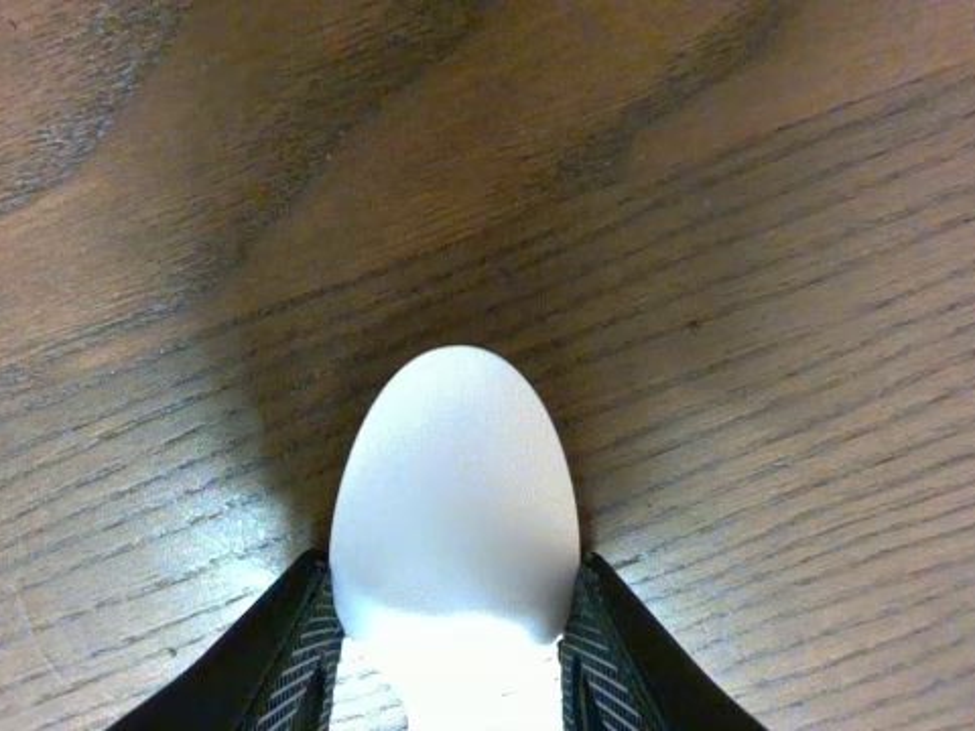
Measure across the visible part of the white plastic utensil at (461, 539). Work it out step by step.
Actual size ≈ 3.3 cm
Edge pixels: (332, 539), (577, 539)
Apparent size = 577 - 332 = 245 px
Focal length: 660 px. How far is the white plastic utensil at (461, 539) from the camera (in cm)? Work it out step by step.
Depth = focal length × actual size / apparent size = 660 × 3.3 / 245 = 8.9 cm
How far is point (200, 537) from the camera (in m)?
0.095
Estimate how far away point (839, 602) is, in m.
0.096
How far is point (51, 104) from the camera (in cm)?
7.7
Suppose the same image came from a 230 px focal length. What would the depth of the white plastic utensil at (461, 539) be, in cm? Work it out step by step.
Depth = focal length × actual size / apparent size = 230 × 3.3 / 245 = 3.1 cm
